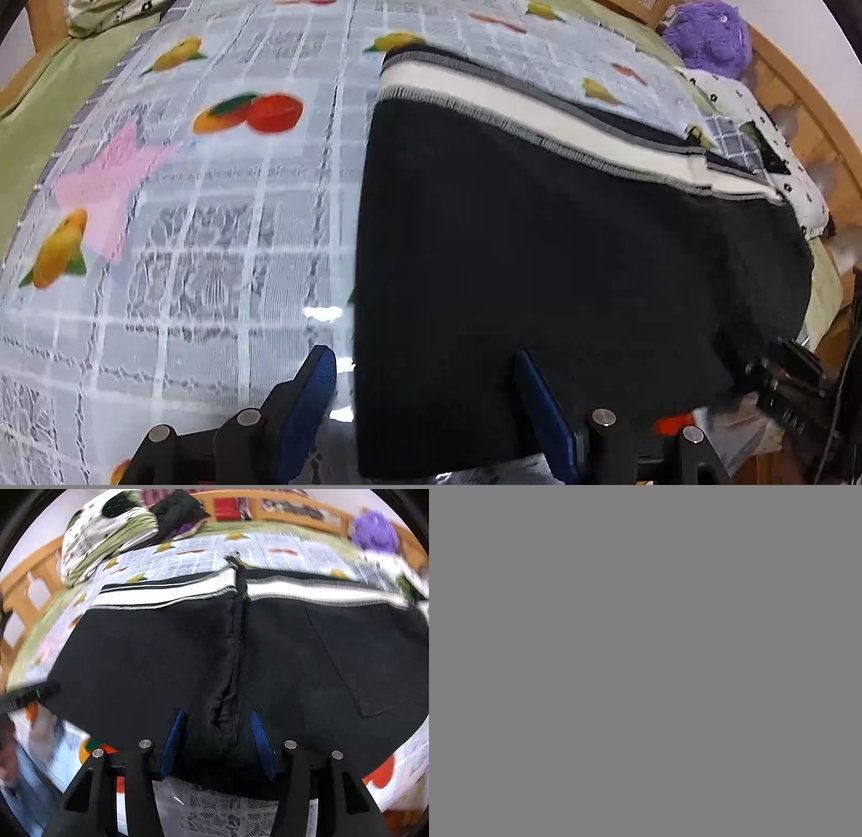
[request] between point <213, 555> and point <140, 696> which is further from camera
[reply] Point <213, 555>
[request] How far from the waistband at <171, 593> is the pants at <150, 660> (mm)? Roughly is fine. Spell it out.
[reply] One hundred ten millimetres
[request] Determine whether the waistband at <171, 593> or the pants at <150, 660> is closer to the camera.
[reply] The pants
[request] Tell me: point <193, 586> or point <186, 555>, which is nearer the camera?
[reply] Point <193, 586>
